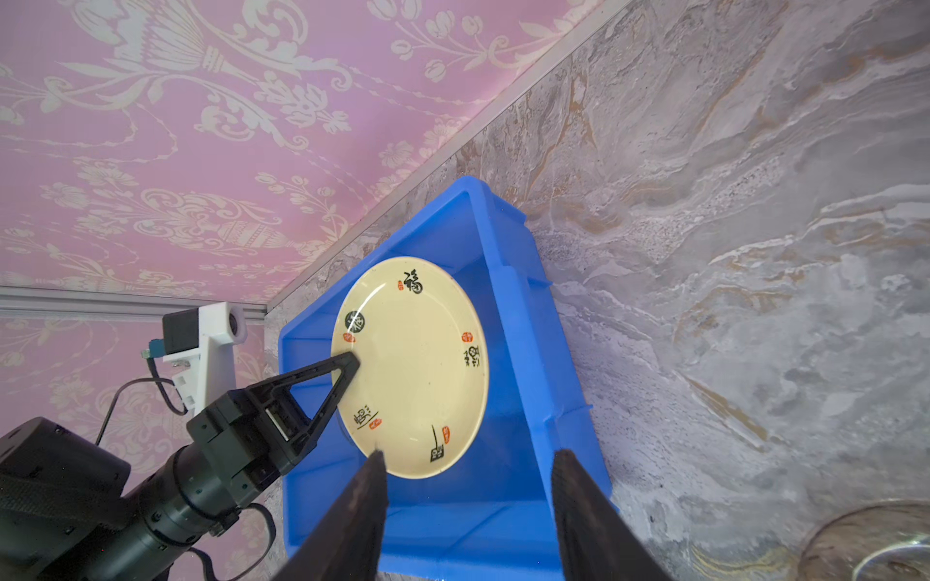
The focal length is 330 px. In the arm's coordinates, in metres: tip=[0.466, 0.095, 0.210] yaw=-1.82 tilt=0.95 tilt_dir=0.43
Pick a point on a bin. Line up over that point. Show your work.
Bin: at (528, 352)
Where the gripper would land: (641, 402)
Gap right in the picture ≈ -0.033 m
Gap up in the picture ≈ 0.033 m
Picture right, in the arm's axes = (cos(yaw), sin(yaw)) = (cos(-1.82), sin(-1.82)) = (-0.247, -0.969)
Picture up, in the arm's axes = (-sin(yaw), cos(yaw)) = (0.969, -0.247)
Move = gap right · picture right + gap up · picture up = -0.033 · (-0.247, -0.969) + 0.033 · (0.969, -0.247) = (0.040, 0.024) m
Target = tip + move = (0.466, 0.095) + (0.040, 0.024) = (0.506, 0.119) m
Length of the move = √(0.040² + 0.024²) = 0.047 m
Lined up before the move (within 0.02 m)? 0.047 ≥ 0.02, so no
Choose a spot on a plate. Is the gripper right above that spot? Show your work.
Plate: at (418, 367)
Where the gripper would land: (641, 402)
Gap right in the picture ≈ -0.141 m
Gap up in the picture ≈ 0.024 m
Picture right, in the arm's axes = (cos(yaw), sin(yaw)) = (cos(-1.82), sin(-1.82)) = (-0.247, -0.969)
Picture up, in the arm's axes = (-sin(yaw), cos(yaw)) = (0.969, -0.247)
Move = gap right · picture right + gap up · picture up = -0.141 · (-0.247, -0.969) + 0.024 · (0.969, -0.247) = (0.058, 0.131) m
Target = tip + move = (0.466, 0.095) + (0.058, 0.131) = (0.524, 0.226) m
Length of the move = √(0.058² + 0.131²) = 0.143 m
Lined up (within 0.02 m)? 0.143 ≥ 0.02, so no
